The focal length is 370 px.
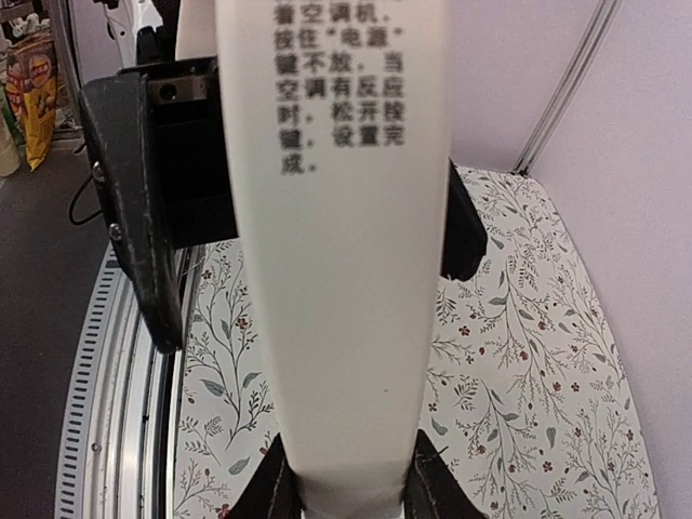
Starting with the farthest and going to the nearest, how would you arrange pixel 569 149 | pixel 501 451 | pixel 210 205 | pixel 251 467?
1. pixel 569 149
2. pixel 501 451
3. pixel 251 467
4. pixel 210 205

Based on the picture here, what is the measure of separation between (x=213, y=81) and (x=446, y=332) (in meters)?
0.47

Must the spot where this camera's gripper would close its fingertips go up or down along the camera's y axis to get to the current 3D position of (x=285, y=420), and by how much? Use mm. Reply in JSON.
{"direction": "up", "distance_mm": 22}

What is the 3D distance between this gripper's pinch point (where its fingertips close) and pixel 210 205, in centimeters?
9.3

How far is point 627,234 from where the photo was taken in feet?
1.76

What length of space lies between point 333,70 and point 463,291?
55.0 cm

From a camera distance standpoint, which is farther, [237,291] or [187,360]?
[237,291]

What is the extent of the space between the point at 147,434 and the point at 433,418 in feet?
1.13

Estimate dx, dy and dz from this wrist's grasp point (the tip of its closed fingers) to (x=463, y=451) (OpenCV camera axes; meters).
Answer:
(0.143, 0.189, 0.307)

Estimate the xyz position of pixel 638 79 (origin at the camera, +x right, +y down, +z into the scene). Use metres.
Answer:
(0.534, -0.326, 0.475)

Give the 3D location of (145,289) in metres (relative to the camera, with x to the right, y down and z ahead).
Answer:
(-0.035, 0.006, 0.057)

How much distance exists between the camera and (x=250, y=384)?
1.358ft

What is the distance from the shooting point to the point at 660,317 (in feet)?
1.49

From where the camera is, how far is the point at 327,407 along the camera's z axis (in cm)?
6.3

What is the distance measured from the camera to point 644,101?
46.9cm

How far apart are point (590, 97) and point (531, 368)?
558 millimetres

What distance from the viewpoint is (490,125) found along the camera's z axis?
752 millimetres

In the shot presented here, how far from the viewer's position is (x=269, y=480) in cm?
6.8

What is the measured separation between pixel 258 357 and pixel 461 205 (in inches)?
15.78

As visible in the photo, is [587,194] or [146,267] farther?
[587,194]

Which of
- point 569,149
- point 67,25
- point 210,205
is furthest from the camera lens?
point 569,149

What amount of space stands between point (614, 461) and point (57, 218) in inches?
38.98

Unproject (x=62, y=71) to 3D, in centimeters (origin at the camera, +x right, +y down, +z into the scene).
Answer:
(-55.2, -35.8, 50.2)

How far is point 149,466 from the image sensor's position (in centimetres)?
32.7

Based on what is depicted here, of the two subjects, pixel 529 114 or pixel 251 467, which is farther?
pixel 529 114

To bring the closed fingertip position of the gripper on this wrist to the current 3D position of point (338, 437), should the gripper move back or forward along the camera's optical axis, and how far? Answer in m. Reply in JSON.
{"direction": "back", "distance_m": 0.026}

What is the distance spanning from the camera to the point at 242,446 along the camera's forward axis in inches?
14.47
